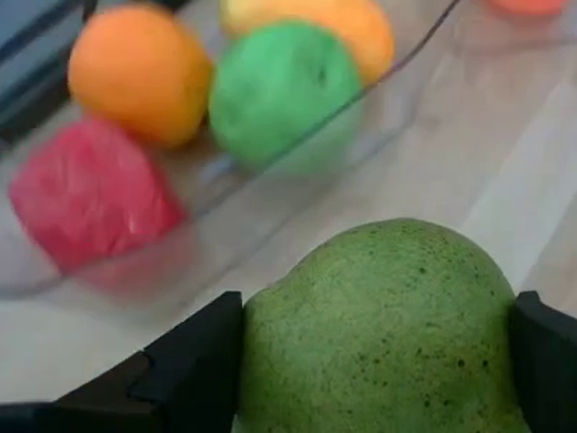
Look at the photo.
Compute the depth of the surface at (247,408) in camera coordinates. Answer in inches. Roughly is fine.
I'd say 4 inches.
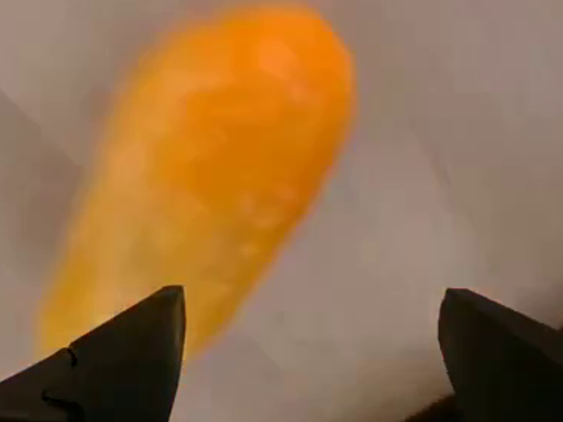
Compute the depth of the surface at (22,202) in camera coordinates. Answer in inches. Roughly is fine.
I'd say 6 inches.
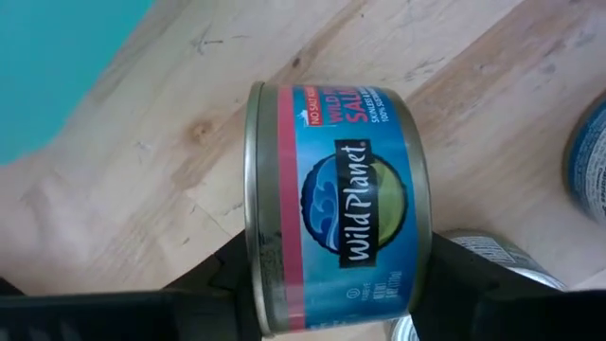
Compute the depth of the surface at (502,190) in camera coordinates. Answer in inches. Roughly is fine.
I'd say 6 inches.
